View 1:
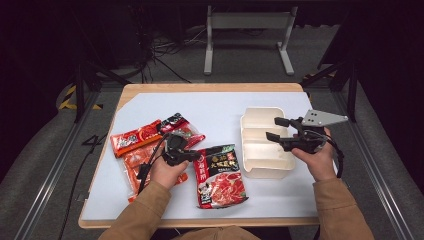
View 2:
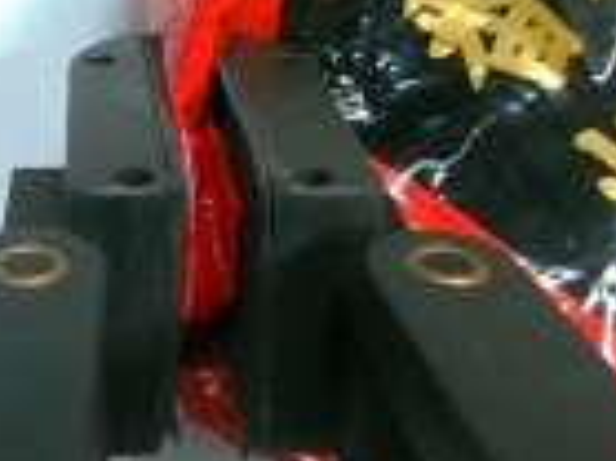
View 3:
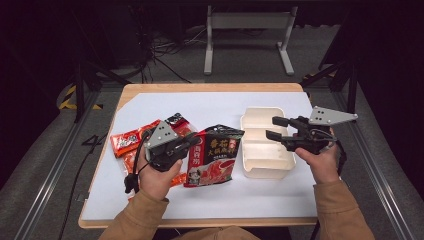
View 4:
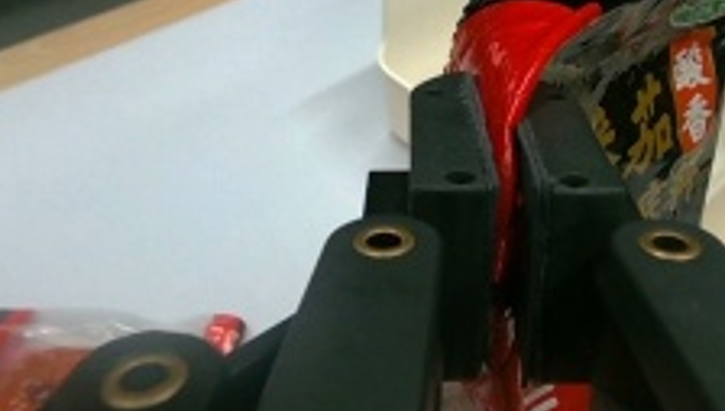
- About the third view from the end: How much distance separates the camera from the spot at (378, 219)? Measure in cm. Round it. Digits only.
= 8
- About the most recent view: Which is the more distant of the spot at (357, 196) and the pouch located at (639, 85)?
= spot at (357, 196)
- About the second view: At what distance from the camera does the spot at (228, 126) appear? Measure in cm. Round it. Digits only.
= 9
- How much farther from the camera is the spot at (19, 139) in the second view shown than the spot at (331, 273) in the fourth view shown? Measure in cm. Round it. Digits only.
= 5
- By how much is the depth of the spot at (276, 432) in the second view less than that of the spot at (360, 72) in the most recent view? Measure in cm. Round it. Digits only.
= 36
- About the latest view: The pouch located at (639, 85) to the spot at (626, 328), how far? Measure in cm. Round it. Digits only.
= 8
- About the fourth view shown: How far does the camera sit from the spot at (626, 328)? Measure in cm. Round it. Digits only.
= 7
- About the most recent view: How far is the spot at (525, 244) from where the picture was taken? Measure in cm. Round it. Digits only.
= 8
